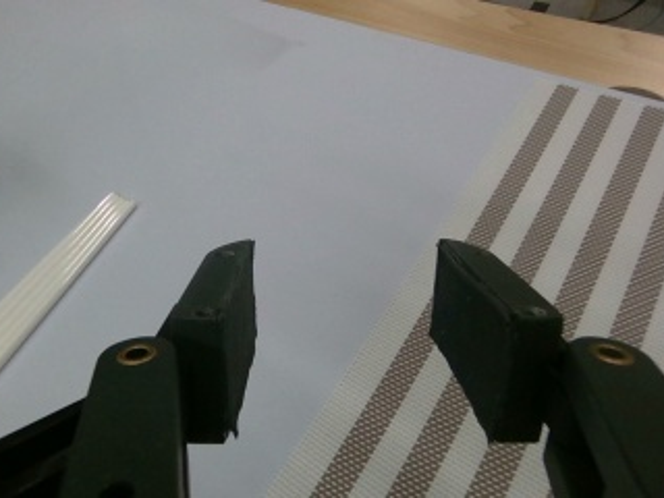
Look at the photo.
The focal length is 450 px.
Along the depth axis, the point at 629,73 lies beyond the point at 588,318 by 109 mm.
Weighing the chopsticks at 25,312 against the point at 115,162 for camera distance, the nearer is the chopsticks at 25,312.
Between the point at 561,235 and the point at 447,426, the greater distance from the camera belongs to the point at 561,235.
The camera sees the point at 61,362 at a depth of 203 mm.
